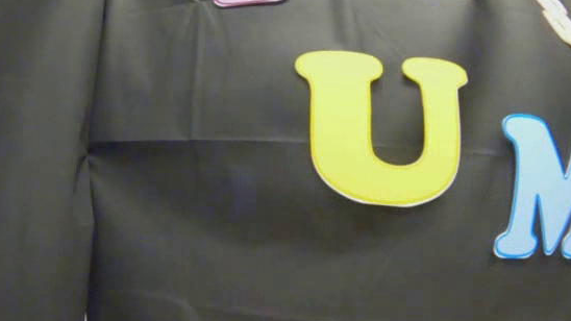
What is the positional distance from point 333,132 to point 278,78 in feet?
0.55

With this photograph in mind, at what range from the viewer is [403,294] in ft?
1.93

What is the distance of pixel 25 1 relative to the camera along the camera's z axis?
1.743ft

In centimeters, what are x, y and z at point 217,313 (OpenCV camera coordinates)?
(-12.6, 36.8, 63.1)

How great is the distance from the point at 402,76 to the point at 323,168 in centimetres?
27.4

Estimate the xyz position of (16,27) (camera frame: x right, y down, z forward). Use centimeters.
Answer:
(-55.3, -38.1, 51.5)

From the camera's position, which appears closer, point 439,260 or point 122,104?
point 439,260

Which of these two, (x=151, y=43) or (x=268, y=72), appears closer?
(x=268, y=72)

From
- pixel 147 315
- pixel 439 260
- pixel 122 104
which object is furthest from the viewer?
pixel 122 104

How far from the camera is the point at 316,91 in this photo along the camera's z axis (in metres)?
0.65

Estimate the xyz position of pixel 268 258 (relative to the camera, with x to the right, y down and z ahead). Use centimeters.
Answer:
(-2.7, 21.8, 63.4)

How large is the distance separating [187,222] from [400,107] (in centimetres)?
51.9

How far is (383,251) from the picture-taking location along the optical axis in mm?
607

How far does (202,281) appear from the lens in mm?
638

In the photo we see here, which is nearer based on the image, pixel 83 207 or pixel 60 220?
pixel 60 220

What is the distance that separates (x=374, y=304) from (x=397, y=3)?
0.71 meters

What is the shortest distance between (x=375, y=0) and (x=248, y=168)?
1.732ft

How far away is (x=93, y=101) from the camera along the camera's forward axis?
0.75m

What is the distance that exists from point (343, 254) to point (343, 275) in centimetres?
4.7

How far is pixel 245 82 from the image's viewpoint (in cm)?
69.1

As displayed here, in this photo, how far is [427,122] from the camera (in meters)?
0.61

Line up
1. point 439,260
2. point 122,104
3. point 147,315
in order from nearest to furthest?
point 439,260 < point 147,315 < point 122,104

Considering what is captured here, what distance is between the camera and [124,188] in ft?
2.32
